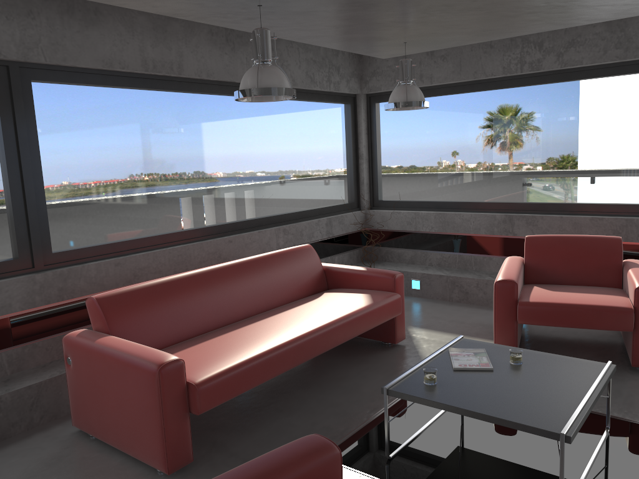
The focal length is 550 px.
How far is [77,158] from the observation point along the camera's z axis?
14.2 ft

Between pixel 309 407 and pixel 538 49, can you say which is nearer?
pixel 309 407

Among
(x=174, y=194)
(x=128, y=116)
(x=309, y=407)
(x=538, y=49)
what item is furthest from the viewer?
(x=538, y=49)

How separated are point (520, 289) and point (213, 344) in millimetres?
2619

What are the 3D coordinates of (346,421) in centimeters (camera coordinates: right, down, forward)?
(18, 118, 358)

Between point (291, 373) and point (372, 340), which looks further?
point (372, 340)

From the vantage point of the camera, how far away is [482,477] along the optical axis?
9.55 feet

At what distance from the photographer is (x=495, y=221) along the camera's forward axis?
621 cm

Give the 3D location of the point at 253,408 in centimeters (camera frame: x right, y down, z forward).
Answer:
(-46, 117, 383)

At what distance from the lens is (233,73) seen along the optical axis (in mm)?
5338

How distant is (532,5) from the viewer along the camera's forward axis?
3734 mm

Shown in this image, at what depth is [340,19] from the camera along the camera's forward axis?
12.6 ft

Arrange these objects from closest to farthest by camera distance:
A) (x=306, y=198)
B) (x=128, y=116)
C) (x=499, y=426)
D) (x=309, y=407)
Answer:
1. (x=499, y=426)
2. (x=309, y=407)
3. (x=128, y=116)
4. (x=306, y=198)

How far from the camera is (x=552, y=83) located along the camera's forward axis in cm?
581

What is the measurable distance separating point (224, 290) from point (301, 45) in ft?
10.3

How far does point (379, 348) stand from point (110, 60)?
3.25 metres

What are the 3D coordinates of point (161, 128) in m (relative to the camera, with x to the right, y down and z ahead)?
(-1.40, -0.99, 4.91)

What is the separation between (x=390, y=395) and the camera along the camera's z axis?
3.04 meters

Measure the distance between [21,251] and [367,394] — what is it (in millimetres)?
2691

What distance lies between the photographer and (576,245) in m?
4.91

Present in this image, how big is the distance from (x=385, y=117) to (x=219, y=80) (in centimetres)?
256

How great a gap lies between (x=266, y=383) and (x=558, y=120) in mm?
4072

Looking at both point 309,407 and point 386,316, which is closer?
point 309,407
